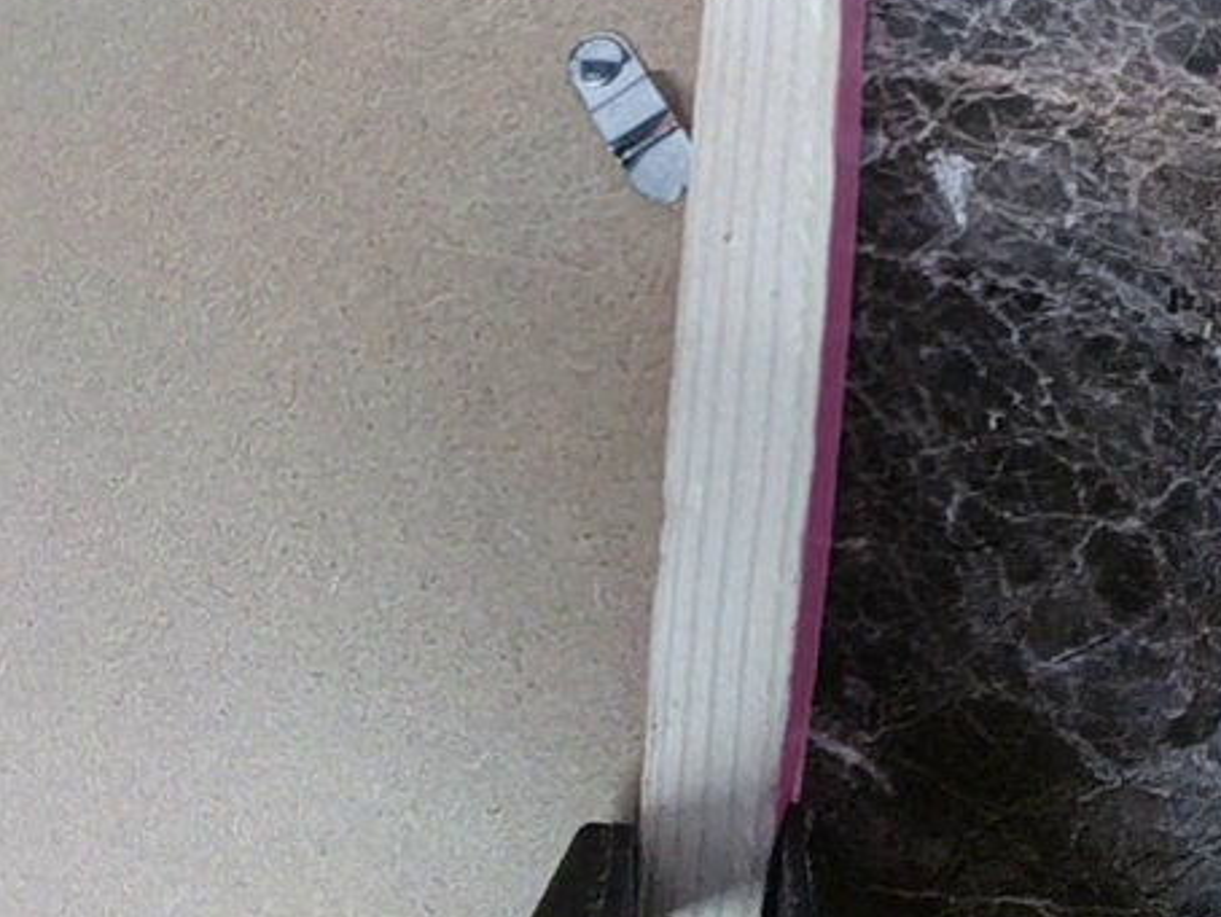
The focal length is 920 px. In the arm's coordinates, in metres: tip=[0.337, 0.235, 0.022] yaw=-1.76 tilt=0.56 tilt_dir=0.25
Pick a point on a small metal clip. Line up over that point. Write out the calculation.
Small metal clip: pixel (633, 119)
Spot straight below the gripper: (725, 827)
Error right in the picture ≈ -0.010 m
Error up in the picture ≈ 0.086 m
Picture right, in the arm's axes = (cos(yaw), sin(yaw)) = (cos(-1.76), sin(-1.76)) = (-0.188, -0.982)
Picture up, in the arm's axes = (-sin(yaw), cos(yaw)) = (0.982, -0.188)
Move = error right × picture right + error up × picture up = -0.010 × (-0.188, -0.982) + 0.086 × (0.982, -0.188) = (0.086, -0.006) m
Goal = tip + move = (0.337, 0.235) + (0.086, -0.006) = (0.423, 0.229) m
Length of the move = √(0.086² + (-0.006)²) = 0.086 m
Lined up to begin with (within 0.02 m)? 0.086 ≥ 0.02, so no
